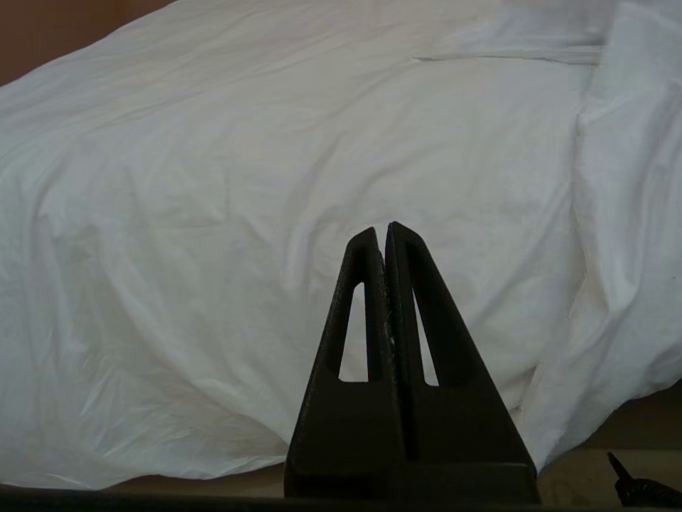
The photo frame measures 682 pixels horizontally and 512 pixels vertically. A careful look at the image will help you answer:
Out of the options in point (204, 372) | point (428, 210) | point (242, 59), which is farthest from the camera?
point (242, 59)

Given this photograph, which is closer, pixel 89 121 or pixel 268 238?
pixel 268 238

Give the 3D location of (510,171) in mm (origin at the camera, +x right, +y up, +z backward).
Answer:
(158, 79, -434)

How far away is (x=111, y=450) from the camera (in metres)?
0.563

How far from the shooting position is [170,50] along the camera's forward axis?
86.2 centimetres

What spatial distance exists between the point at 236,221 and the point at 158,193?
0.092 m

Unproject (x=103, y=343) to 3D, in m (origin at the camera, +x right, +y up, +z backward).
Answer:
(-0.274, -0.100, -0.533)

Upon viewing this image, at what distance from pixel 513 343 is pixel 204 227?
31.9cm

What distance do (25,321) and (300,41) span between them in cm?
57.5

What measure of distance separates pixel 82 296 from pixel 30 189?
5.03 inches

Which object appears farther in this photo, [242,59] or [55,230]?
[242,59]

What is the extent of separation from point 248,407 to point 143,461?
214 millimetres

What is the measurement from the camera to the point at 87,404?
1.785 ft

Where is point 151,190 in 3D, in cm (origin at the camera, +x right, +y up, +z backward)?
(-19.5, 6.7, -47.9)

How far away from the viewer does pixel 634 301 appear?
41.8 centimetres

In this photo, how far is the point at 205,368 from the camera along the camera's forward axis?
1.555 feet

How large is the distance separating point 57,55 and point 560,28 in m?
2.107

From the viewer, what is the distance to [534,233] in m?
0.419

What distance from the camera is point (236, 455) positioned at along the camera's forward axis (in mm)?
604

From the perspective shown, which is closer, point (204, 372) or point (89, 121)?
point (204, 372)

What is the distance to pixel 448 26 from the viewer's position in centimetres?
73.3

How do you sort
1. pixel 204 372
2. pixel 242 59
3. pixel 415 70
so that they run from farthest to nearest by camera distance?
pixel 242 59
pixel 415 70
pixel 204 372

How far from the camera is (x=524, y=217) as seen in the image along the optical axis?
0.422 meters
